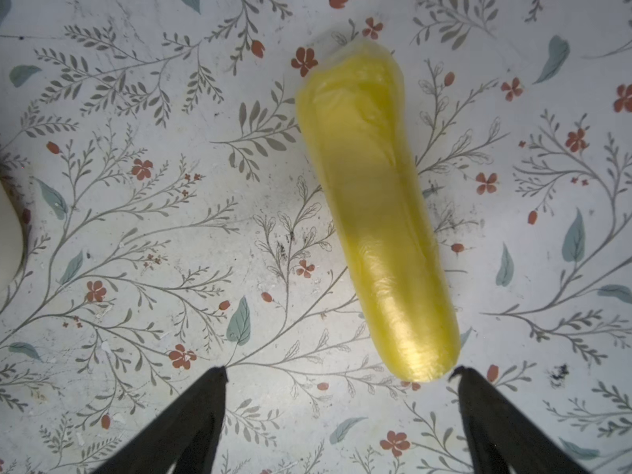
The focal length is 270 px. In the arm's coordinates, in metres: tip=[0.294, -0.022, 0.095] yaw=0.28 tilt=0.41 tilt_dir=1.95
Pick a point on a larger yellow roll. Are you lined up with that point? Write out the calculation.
Larger yellow roll: at (349, 101)
Spot straight below the gripper: (351, 304)
Gap right in the picture ≈ -0.001 m
Gap up in the picture ≈ 0.108 m
Picture right, in the arm's axes = (cos(yaw), sin(yaw)) = (cos(0.28), sin(0.28)) = (0.961, 0.276)
Picture up, in the arm's axes = (-sin(yaw), cos(yaw)) = (-0.276, 0.961)
Move = gap right · picture right + gap up · picture up = -0.001 · (0.961, 0.276) + 0.108 · (-0.276, 0.961) = (-0.031, 0.104) m
New position = tip + move = (0.294, -0.022) + (-0.031, 0.104) = (0.263, 0.082) m
Distance to move = √((-0.031)² + 0.104²) = 0.109 m
Lined up (within 0.02 m)? 0.109 ≥ 0.02, so no
